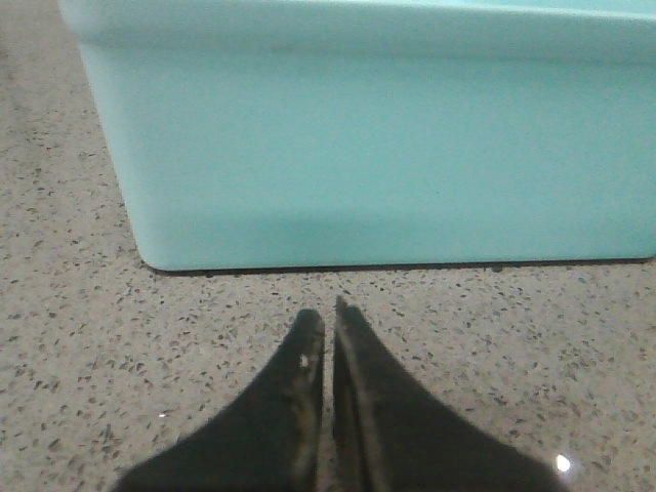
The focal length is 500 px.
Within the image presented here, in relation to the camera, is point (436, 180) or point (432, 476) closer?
point (432, 476)

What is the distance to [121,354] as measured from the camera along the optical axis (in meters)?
0.16

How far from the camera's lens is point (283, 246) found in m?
0.19

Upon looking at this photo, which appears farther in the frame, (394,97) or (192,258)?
(192,258)

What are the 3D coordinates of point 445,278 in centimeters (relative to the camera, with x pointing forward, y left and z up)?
(20.5, -4.7, -2.1)

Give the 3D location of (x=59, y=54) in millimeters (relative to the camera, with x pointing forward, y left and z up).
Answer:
(365, 192, 122)

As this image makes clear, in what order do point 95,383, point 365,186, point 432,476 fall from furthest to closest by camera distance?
point 365,186
point 95,383
point 432,476

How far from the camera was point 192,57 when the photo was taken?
13.6 centimetres

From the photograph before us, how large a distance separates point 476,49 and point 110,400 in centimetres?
14.6

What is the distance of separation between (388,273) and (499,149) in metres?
0.07

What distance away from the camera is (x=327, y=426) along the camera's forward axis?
0.344ft

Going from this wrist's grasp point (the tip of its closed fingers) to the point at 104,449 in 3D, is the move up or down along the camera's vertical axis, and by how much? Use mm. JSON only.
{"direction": "down", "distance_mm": 26}

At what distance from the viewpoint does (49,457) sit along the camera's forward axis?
0.13m

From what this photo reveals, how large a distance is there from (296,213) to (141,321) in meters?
0.06

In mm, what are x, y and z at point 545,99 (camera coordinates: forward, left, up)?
(160, -68, 40)

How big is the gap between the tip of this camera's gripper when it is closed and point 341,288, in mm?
78

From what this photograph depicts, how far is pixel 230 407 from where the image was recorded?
0.235 ft

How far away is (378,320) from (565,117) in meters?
0.09

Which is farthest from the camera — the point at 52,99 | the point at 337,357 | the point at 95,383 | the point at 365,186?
the point at 52,99

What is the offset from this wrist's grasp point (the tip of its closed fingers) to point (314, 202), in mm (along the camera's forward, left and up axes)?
(57, 5, 41)

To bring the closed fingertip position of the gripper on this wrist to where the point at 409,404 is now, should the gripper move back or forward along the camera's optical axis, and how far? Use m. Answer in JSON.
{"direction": "back", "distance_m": 0.044}

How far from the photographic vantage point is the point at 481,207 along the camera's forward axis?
0.19 meters

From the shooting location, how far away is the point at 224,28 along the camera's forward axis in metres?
0.13

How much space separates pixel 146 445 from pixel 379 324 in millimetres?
84

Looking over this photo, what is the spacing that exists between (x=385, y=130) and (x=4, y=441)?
0.451 ft

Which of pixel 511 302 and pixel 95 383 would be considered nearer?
pixel 95 383

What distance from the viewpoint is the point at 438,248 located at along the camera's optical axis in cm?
19.9
